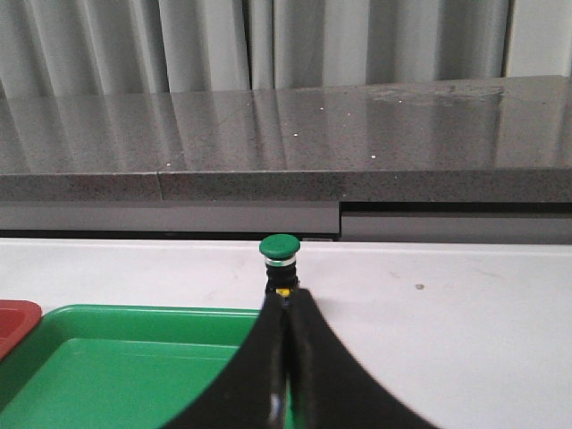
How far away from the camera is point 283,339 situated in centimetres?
8.8

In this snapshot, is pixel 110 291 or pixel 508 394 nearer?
pixel 508 394

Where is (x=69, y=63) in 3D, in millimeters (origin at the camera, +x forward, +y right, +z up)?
(1229, -592, 388)

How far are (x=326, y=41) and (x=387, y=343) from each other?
886 millimetres

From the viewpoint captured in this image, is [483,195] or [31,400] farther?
[483,195]

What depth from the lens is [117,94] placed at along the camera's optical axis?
47.13 inches

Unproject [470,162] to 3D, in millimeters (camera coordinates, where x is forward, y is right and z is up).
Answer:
(504, 213, 48)

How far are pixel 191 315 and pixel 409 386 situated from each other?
193mm

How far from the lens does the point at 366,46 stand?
1.07 meters

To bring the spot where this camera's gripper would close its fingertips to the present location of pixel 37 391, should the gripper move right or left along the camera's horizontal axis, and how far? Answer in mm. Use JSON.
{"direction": "left", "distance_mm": 203}

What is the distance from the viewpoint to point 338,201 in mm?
531

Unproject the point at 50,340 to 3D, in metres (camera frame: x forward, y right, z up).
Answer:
(0.404, -0.211, -0.124)

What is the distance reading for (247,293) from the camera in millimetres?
468

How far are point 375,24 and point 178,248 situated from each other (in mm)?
778

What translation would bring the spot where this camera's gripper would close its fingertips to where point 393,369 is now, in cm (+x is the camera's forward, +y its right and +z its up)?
(24.2, 8.6, -10.2)

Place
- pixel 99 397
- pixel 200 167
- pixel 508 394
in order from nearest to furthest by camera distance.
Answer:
1. pixel 508 394
2. pixel 99 397
3. pixel 200 167

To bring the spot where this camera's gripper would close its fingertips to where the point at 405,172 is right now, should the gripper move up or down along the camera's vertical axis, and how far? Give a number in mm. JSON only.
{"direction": "up", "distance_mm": 67}

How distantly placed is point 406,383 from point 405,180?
231 millimetres

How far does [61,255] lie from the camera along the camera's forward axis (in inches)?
22.65

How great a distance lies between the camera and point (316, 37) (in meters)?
1.11

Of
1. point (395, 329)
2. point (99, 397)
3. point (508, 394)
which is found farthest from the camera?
point (395, 329)

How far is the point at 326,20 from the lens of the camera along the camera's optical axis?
3.536 feet

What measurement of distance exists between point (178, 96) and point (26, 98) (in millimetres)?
492

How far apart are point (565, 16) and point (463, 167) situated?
686 mm

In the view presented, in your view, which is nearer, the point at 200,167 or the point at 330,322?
the point at 330,322

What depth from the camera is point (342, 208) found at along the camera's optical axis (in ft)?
1.81

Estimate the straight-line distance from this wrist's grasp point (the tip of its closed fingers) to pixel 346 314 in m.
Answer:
0.32
